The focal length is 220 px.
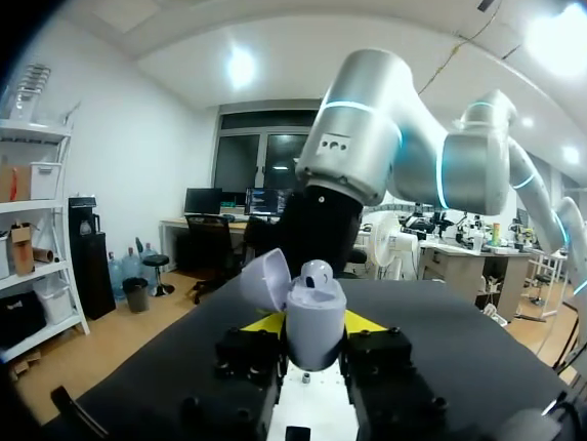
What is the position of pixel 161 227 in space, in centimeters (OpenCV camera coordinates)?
(-171.6, 6.8, 241.4)

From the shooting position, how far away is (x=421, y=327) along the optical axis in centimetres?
33.3

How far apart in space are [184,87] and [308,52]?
169.1 centimetres

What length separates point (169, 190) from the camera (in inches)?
99.64

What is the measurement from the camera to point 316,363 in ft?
0.275

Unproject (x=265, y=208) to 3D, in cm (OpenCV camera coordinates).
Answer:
(-33.0, -14.1, 255.5)

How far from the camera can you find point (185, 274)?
8.463 ft

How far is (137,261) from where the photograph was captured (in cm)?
177.4

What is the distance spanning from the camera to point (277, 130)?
3.079 m

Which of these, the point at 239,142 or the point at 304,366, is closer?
the point at 304,366

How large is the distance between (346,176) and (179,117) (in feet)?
10.445

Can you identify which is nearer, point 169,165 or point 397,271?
point 397,271

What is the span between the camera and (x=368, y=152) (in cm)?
17.6

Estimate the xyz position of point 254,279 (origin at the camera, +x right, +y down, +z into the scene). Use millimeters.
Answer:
(-21, 31, 111)

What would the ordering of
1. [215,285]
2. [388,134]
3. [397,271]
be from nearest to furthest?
1. [388,134]
2. [397,271]
3. [215,285]

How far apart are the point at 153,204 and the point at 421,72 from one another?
3.428 metres

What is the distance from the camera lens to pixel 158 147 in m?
2.211

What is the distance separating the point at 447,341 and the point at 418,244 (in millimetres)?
1476

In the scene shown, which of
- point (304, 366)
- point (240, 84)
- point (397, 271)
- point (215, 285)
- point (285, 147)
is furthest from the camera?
point (285, 147)

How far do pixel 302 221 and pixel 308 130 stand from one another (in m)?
3.086

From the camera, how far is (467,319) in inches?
12.91

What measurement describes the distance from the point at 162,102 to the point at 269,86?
1436 millimetres

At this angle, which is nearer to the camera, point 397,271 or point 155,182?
point 397,271
